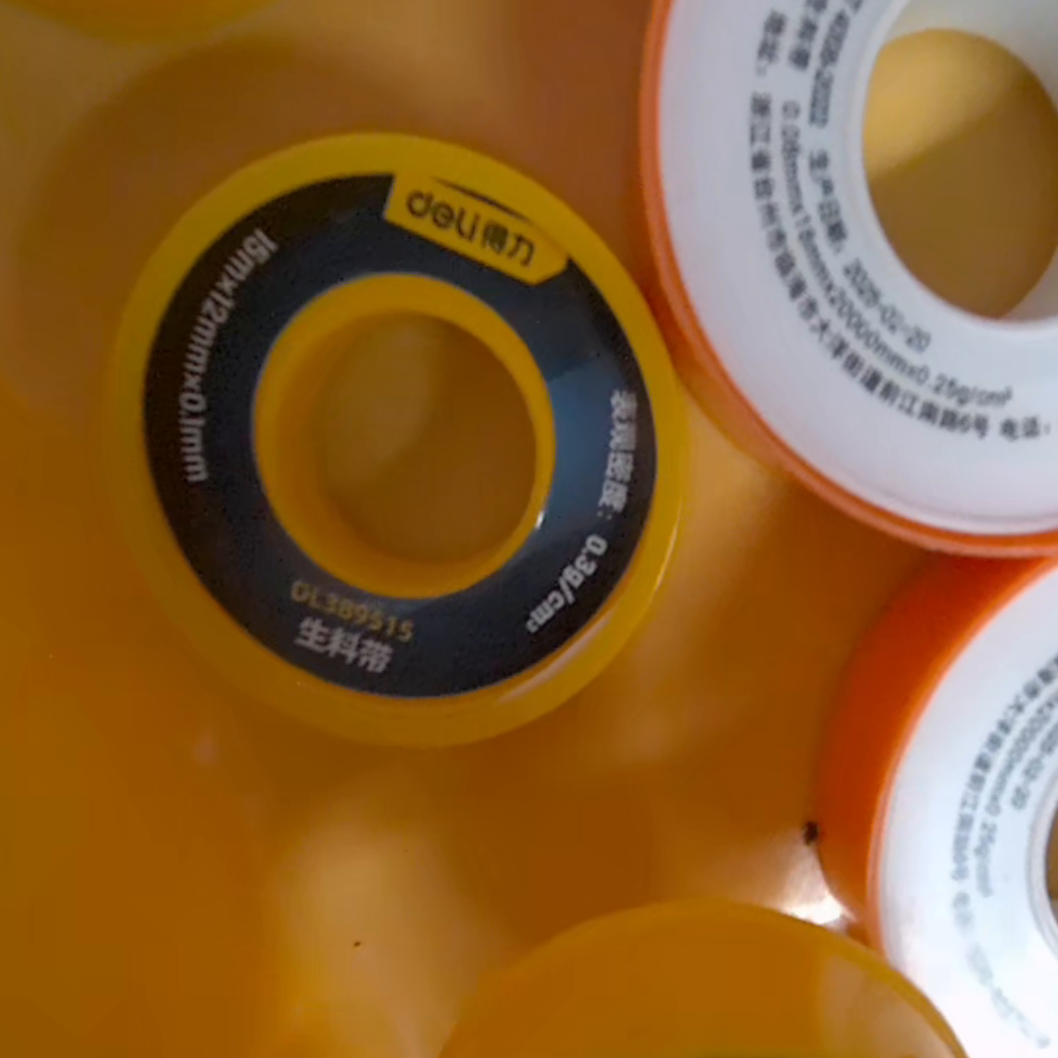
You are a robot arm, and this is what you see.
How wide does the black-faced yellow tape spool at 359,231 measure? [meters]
0.053
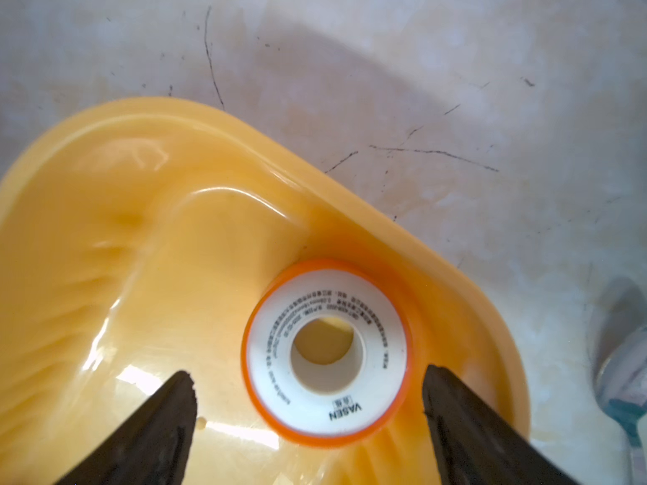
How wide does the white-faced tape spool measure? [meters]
0.070
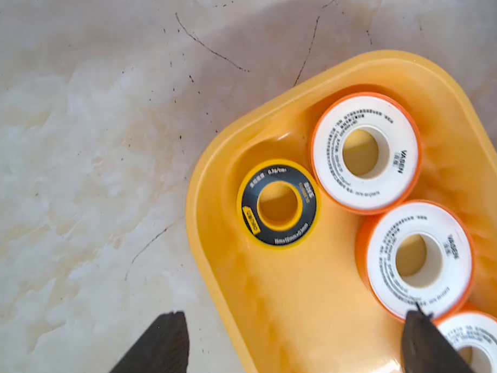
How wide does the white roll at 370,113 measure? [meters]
0.069
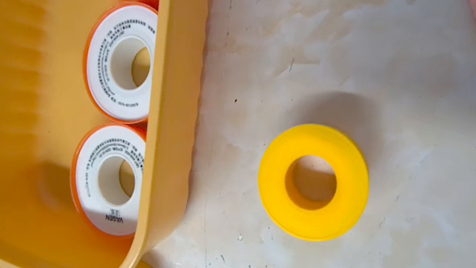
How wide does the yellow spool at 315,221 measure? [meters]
0.057
